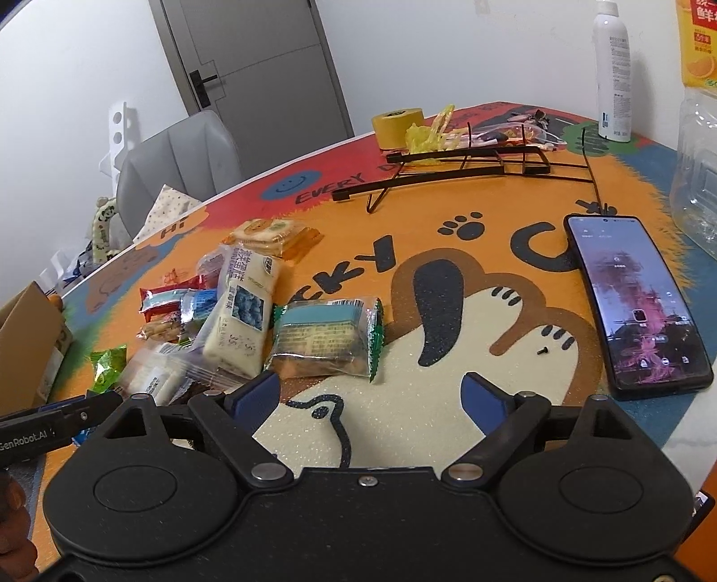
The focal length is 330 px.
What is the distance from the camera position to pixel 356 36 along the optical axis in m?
1.19

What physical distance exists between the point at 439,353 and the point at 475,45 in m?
0.86

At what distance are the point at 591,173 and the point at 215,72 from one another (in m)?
1.88

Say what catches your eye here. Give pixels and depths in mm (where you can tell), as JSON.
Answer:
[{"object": "white spray bottle", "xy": [612, 72], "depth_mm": 299}, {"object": "clear plastic bottle", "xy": [699, 179]}, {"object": "yellow tape roll", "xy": [399, 126]}, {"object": "black wire rack", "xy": [466, 161]}, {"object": "phone", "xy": [637, 300], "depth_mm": 158}, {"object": "teal-labelled biscuit packet", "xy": [327, 340], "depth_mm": 189}]

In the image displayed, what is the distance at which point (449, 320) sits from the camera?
0.20 metres

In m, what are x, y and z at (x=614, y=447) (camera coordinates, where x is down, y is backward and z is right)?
(0.033, -0.054, 0.055)

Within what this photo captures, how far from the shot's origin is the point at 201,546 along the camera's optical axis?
1.38 inches

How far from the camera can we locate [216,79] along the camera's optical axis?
140.9 centimetres

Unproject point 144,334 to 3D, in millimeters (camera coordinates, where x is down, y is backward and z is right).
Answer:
(34, -247, -198)

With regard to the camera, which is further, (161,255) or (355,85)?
(355,85)

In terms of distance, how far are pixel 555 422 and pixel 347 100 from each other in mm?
2006

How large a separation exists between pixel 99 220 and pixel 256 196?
1392mm

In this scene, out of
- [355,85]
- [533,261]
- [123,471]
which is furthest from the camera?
[355,85]

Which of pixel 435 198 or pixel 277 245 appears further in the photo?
pixel 435 198

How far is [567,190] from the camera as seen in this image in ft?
0.93

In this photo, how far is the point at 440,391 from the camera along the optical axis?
0.557 feet

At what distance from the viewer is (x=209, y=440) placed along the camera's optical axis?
0.07 meters

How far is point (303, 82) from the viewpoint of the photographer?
161.5 centimetres
